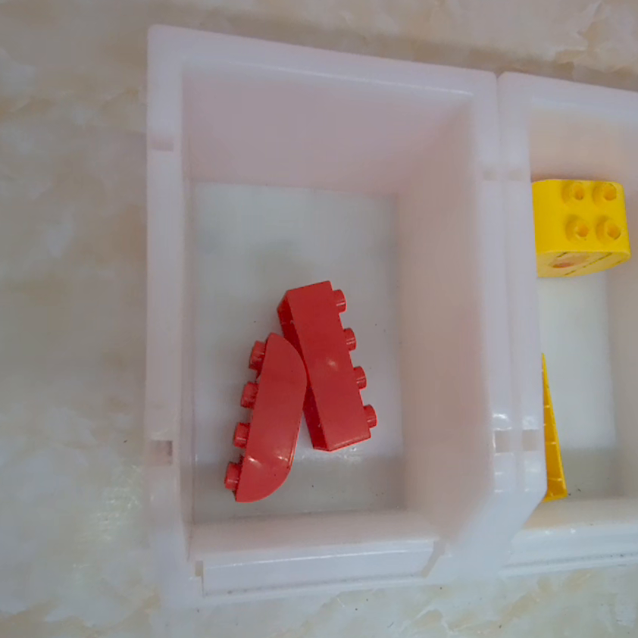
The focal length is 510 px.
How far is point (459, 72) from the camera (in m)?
0.18
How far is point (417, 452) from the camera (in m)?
0.23
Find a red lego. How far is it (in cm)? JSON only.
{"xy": [340, 419], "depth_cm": 20.8}
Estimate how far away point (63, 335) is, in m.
0.22
